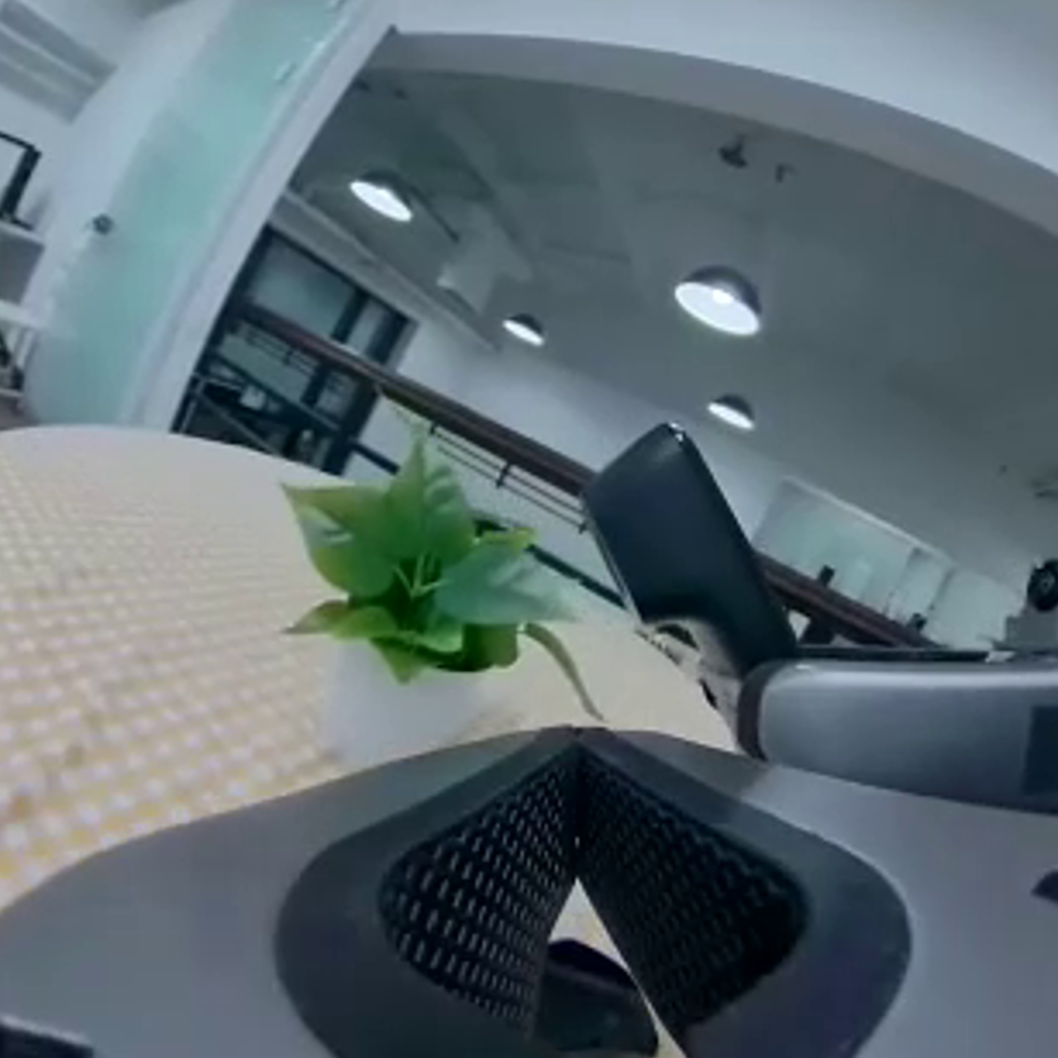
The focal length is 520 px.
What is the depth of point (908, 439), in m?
5.24
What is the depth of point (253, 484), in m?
0.69
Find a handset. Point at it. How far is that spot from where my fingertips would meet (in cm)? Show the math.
Where the fingertips would meet: pixel (609, 709), depth ≈ 11.0 cm
Handset: pixel (680, 553), depth ≈ 12.1 cm
Ahead = object depth − fingertip depth = 12.1 − 11.0 = 1.1 cm
Right of the fingertips ≈ 1.7 cm
Down from the fingertips ≈ -3.4 cm
Distance = √(ahead² + right² + down²) = √(1.1² + 1.7² + (-3.4)²) = 4.0 cm
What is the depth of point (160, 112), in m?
1.58
